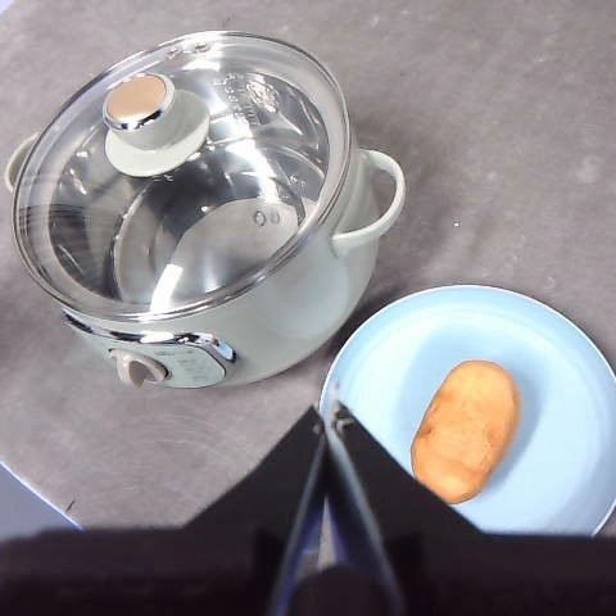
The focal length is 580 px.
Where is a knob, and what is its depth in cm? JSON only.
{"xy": [136, 368], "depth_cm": 37.3}
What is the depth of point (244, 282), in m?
0.337
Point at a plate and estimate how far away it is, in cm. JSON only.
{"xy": [558, 478], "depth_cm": 37.4}
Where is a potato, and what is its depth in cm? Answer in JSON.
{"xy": [467, 426], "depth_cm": 34.8}
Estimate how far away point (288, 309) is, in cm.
37.2
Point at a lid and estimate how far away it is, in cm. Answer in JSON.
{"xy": [231, 128], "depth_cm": 46.9}
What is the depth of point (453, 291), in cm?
42.9
